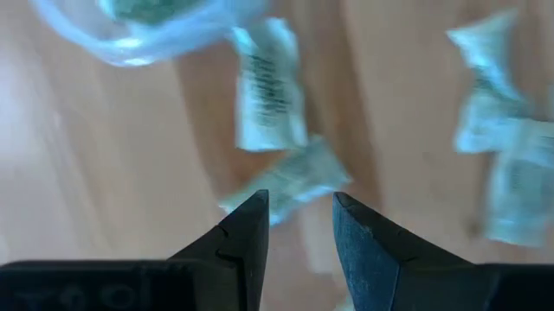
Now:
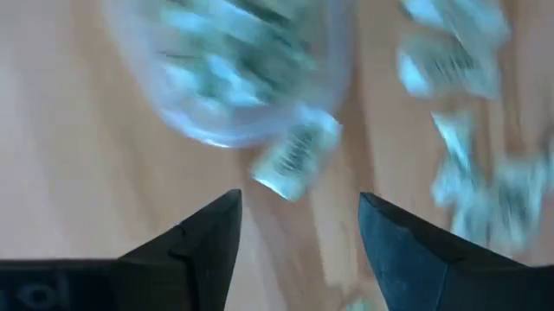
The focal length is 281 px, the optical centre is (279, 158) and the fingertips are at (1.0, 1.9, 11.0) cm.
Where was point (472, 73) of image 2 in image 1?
out of view
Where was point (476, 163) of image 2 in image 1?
[520, 89]
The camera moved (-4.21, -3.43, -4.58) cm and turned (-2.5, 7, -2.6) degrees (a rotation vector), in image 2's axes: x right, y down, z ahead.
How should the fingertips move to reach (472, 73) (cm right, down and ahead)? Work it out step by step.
Match in image 1: out of view, so can't triangulate
Estimated depth ~ 17.3 cm
Right of the camera = (x - centre x) * depth / focal length = (472 - 279) * 17.3 / 281 = 11.9 cm
Down from the camera = (y - centre y) * depth / focal length = (73 - 158) * 17.3 / 281 = -5.2 cm
Offset = (right, down, depth) - fingertips = (11.9, -5.2, 17.3) - (1.0, 1.9, 11.0) = (10.9, -7.1, 6.3) cm
Is that point where the fingertips would close? no
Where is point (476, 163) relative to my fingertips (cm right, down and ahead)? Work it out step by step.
Match in image 1: (520, 89)
Lens distortion: small
With the camera's turn undone = (520, 89) rotated by (2.5, -7, 2.6) degrees = (471, 92)
Disparity in y = 92 - 163 = -71 px
Pixels from centre = 92 - 158 = -66 px
Depth = (focal length * move down - pixels from centre * move ahead) / disparity = (281 * (-3.43) - (-66) * (-4.58)) / (-71) = (-963.83 - 302.28) / (-71) = -1266.11 / (-71) = 17.8 cm
Right of the camera ~ 12.6 cm
Down from the camera ~ 0.4 cm
Offset = (right, down, depth) - fingertips = (12.6, 0.4, 17.8) - (1.0, 1.9, 11.0) = (11.6, -1.5, 6.8) cm
Is that point where the fingertips would close? no
